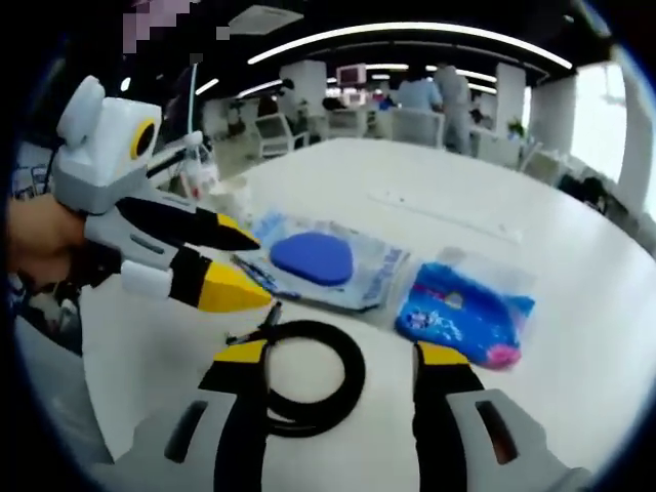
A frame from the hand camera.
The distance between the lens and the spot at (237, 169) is 125.6 in.
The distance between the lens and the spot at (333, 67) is 146.5 in.
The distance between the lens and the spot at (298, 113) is 113.6 in.
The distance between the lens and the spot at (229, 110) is 164.3 in.
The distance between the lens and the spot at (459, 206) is 14.5 in.
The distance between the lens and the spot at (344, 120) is 91.2 in.
